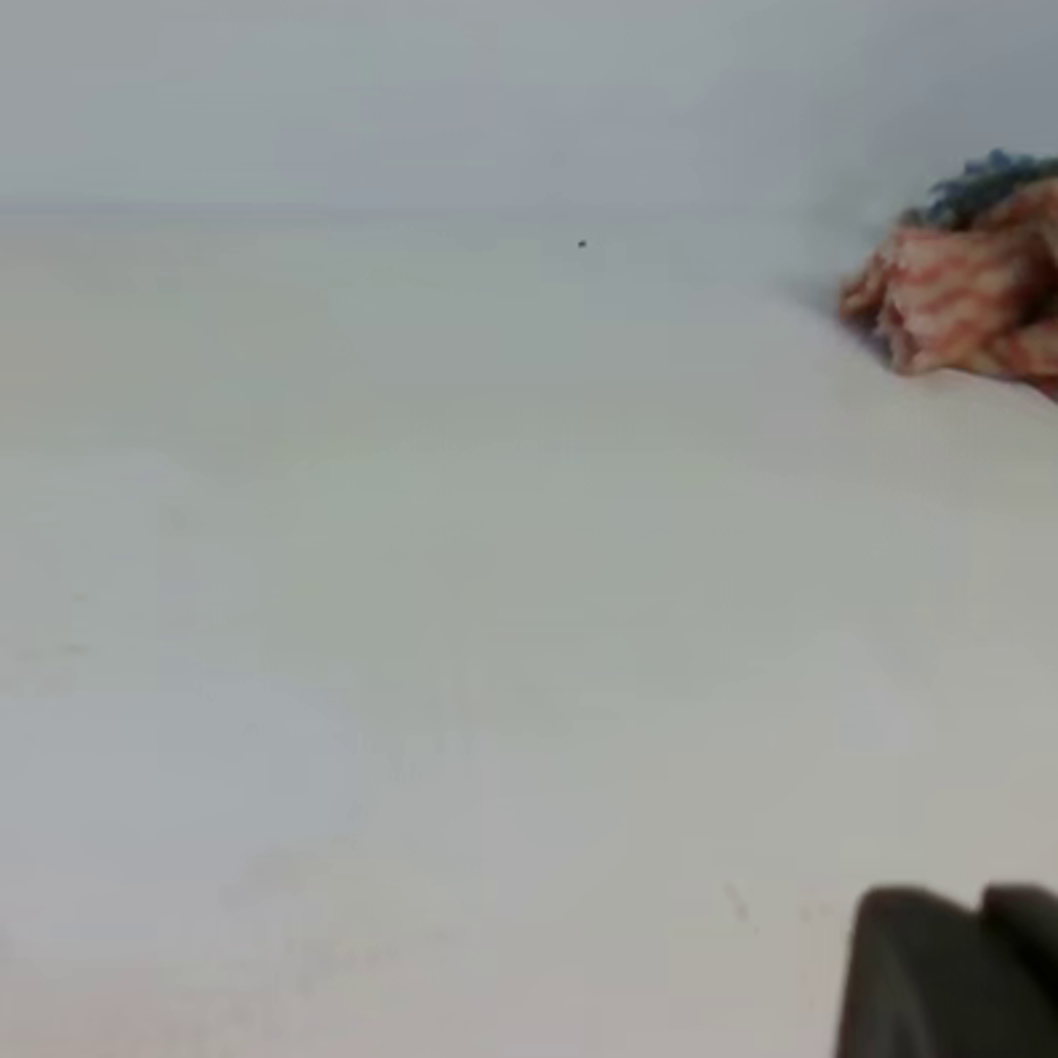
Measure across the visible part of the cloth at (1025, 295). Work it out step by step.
Actual size ≈ 6.8 cm
Edge pixels: (1006, 378), (1054, 178)
Size in the image = √((1054 - 1006)² + (378 - 178)²) = 206 px
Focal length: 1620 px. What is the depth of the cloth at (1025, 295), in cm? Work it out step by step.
Distance = focal length · actual size / size in the image = 1620 · 6.8 / 206 = 53.5 cm
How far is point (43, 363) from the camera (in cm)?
50.5
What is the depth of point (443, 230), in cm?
61.4
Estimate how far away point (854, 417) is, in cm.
53.7
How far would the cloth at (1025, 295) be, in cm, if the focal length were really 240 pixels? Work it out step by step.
Distance = focal length · actual size / size in the image = 240 · 6.8 / 206 = 7.9 cm
